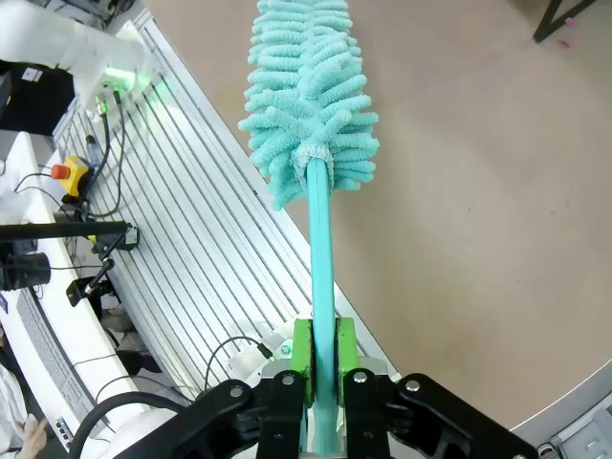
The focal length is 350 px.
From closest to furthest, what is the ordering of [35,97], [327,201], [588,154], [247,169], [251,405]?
[251,405] → [327,201] → [588,154] → [247,169] → [35,97]

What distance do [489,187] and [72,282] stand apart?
2.608ft

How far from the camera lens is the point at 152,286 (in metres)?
0.689

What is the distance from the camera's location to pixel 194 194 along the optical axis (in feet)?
2.098

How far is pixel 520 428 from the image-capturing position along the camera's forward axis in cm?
36.3

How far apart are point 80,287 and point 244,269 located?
1.262 ft

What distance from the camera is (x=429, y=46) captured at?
0.362 meters

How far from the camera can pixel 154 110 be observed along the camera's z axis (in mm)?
663

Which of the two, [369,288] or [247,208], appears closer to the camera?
[369,288]

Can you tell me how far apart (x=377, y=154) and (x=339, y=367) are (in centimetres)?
32.5

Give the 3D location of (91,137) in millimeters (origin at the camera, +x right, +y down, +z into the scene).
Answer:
(-531, -247, 720)

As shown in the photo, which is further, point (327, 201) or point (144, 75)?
point (144, 75)

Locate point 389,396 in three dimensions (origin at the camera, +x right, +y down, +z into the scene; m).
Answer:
(0.027, 0.051, 0.100)

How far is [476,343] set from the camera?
1.230ft

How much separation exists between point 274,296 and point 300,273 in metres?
0.066

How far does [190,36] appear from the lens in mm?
469

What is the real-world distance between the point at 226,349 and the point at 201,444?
59.4cm

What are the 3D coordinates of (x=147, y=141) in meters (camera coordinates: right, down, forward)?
(-0.339, -0.206, 0.673)

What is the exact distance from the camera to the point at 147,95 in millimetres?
667

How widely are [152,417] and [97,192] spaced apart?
2.155 feet

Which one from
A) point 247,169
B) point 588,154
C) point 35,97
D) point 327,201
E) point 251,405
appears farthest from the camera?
point 35,97

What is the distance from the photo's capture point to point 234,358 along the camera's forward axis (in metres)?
0.631

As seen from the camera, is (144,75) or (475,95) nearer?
(475,95)
